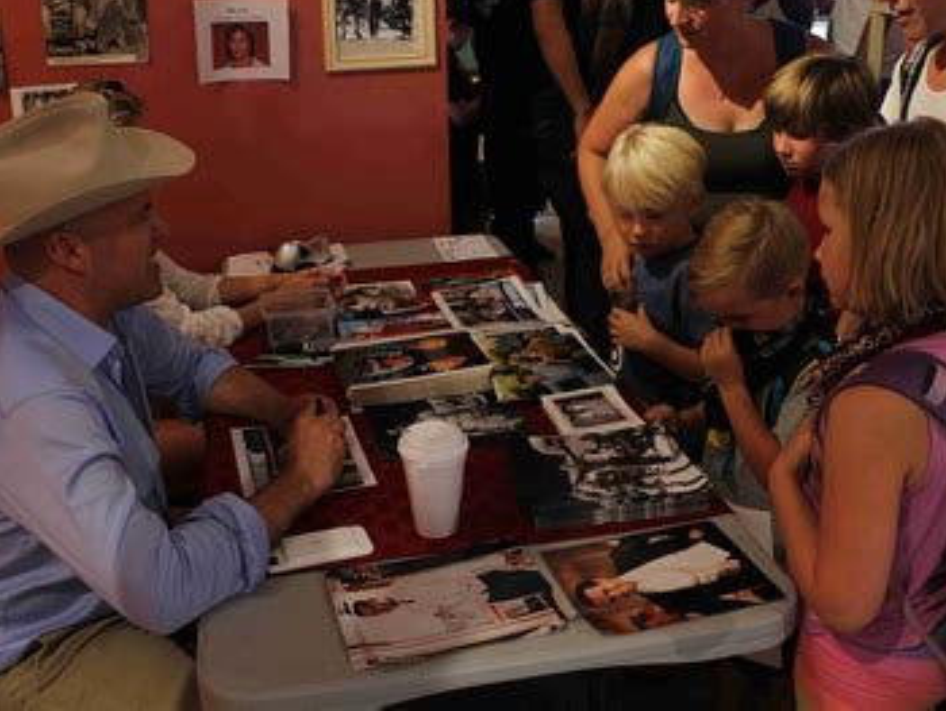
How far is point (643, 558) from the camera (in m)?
1.29
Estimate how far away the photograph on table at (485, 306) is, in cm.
216.6
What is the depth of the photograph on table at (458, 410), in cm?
171.2
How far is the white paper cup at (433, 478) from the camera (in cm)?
135.4
